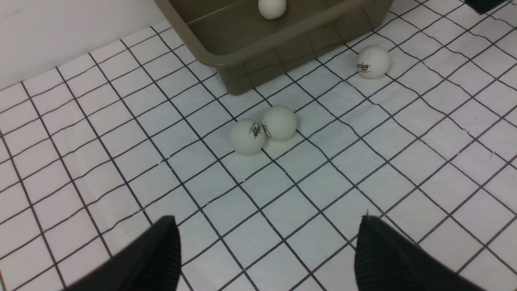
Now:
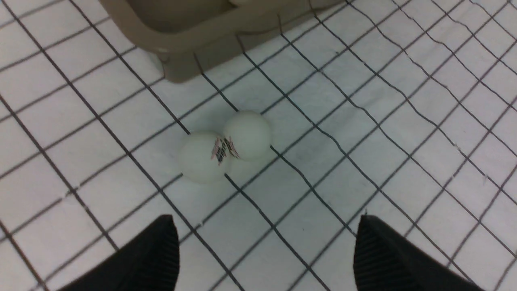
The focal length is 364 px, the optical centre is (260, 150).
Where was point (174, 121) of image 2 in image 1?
[232, 119]
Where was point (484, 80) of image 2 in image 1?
[502, 78]
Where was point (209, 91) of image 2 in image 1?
[258, 99]
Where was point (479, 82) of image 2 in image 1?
[495, 80]
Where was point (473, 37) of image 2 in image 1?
[493, 45]
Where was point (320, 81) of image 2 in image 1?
[344, 87]
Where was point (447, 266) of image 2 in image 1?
[445, 219]
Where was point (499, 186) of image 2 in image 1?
[507, 160]
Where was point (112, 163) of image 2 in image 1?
[190, 144]
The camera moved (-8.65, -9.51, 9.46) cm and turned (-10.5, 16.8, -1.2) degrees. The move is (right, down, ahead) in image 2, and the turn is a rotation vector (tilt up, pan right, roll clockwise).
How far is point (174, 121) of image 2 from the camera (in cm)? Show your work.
In image 1: (232, 119)
Lens distortion: small
Without the rotation = (232, 119) rotated by (10.5, -16.8, 1.2) degrees = (117, 43)
Disparity in y = 43 - 121 = -78 px
Pixels from centre = 43 - 150 = -107 px
Depth = (focal length * move down - pixels from centre * move ahead) / disparity = (364 * (-9.51) - (-107) * 9.46) / (-78) = (-3461.64 - (-1012.22)) / (-78) = -2449.42 / (-78) = 31.4 cm
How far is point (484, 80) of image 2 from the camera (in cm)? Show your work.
In image 1: (502, 78)
Lens distortion: small
Without the rotation = (502, 78) rotated by (10.5, -16.8, 1.2) degrees = (379, 24)
Disparity in x = 379 - 484 = -105 px
Pixels from centre = 379 - 260 = 119 px
Depth = (focal length * move right - pixels from centre * move ahead) / disparity = (364 * (-8.65) - 119 * 9.46) / (-105) = (-3148.6 - 1125.74) / (-105) = -4274.34 / (-105) = 40.7 cm
